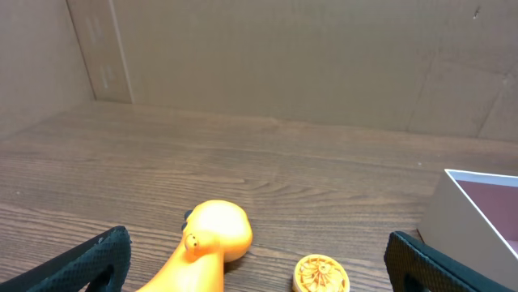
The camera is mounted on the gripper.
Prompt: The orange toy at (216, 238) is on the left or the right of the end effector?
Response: left

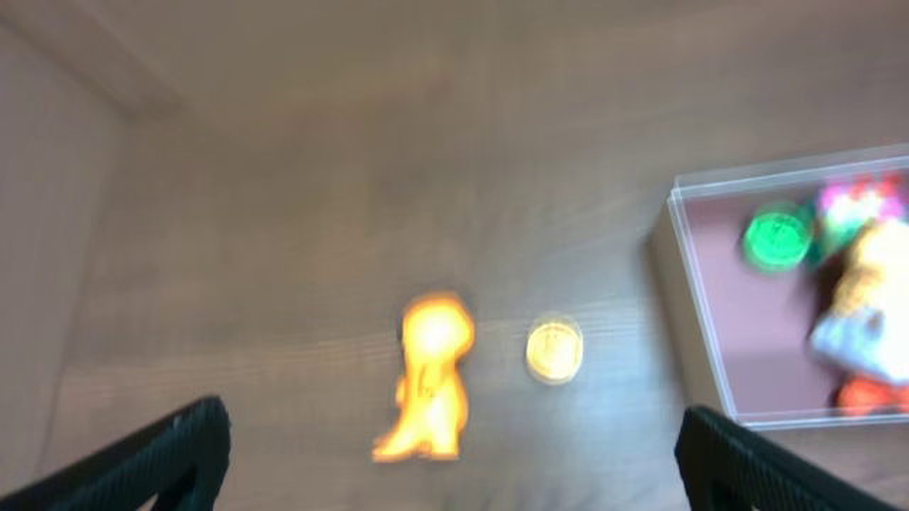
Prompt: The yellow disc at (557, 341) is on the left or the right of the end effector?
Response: right

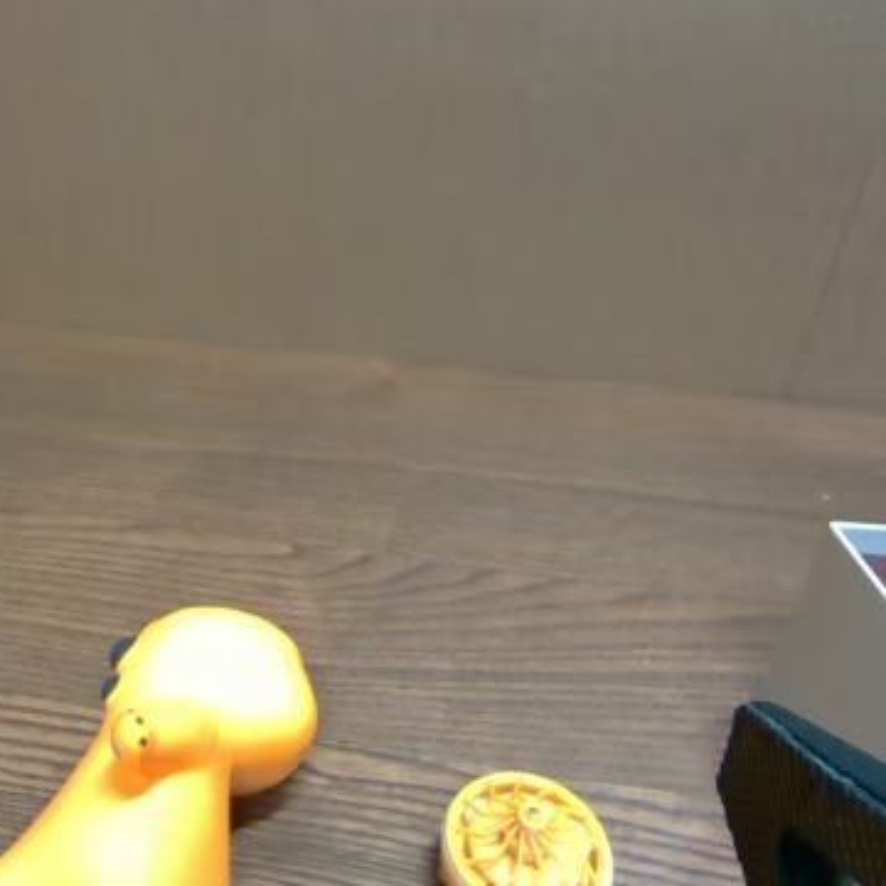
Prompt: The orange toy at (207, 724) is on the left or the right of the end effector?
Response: left

